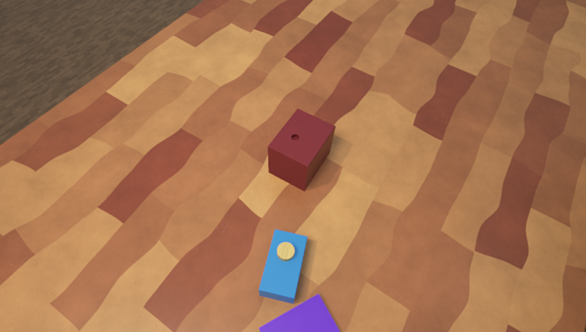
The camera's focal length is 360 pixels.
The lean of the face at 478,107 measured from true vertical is 90 deg.
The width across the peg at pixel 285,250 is 1.8 cm.
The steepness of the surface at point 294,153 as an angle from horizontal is 0 deg.
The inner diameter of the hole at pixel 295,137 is 0.9 cm.
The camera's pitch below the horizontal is 57 deg.
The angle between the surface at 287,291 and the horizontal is 0 deg.
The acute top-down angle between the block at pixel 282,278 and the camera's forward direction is 9 deg.
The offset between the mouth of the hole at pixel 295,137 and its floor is 0.5 cm.
